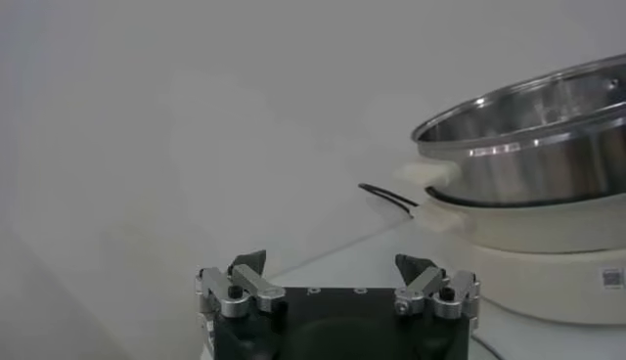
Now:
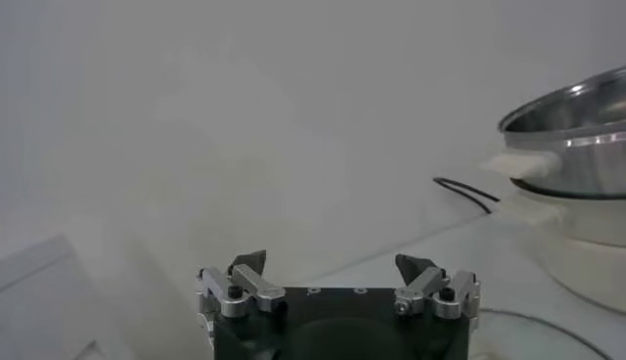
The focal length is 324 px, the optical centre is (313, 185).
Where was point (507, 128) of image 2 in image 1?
[419, 138]
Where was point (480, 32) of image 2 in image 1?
[400, 42]
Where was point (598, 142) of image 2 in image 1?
[494, 152]
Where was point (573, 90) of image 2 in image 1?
[478, 102]
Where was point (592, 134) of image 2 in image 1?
[488, 145]
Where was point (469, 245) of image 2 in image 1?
[391, 250]
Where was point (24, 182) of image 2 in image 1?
out of view
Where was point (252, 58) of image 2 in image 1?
[163, 53]
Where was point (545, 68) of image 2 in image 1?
[458, 81]
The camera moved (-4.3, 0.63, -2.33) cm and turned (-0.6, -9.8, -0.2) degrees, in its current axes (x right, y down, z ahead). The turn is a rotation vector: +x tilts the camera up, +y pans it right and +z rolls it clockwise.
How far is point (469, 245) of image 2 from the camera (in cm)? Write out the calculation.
Match in image 1: (391, 250)
Lens distortion: small
With the camera's turn undone = (391, 250) rotated by (0.6, 9.8, 0.2) degrees = (452, 251)
Shift in x = 452 - 469 = -17 px
Pixels from centre = 452 - 313 = 139 px
Depth = (focal length × move right - pixels from centre × move ahead) / shift = (324 × (-4.3) - 139 × (-2.33)) / (-17) = (-1393.2 - (-323.87)) / (-17) = -1069.33 / (-17) = 62.9 cm
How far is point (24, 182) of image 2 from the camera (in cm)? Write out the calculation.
Match in image 1: out of view, so can't triangulate
Estimated depth ≈ 57.9 cm
